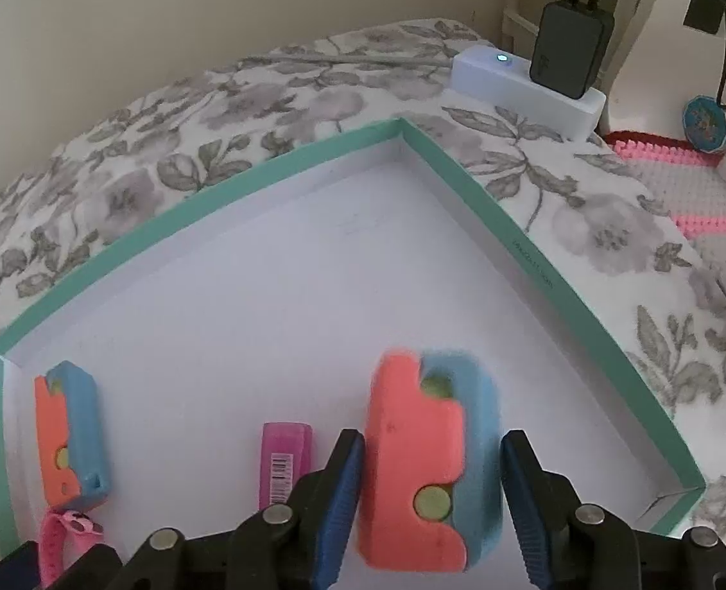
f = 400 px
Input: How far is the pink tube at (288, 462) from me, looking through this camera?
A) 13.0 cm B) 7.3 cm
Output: A) 13.0 cm
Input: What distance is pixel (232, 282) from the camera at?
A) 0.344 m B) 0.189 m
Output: B) 0.189 m
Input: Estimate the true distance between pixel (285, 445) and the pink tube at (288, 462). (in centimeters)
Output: 0.7 cm
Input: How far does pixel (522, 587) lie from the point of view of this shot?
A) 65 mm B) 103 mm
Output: B) 103 mm
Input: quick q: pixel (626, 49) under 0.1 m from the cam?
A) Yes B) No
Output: B) No
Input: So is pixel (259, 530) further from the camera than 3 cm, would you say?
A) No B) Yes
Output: B) Yes
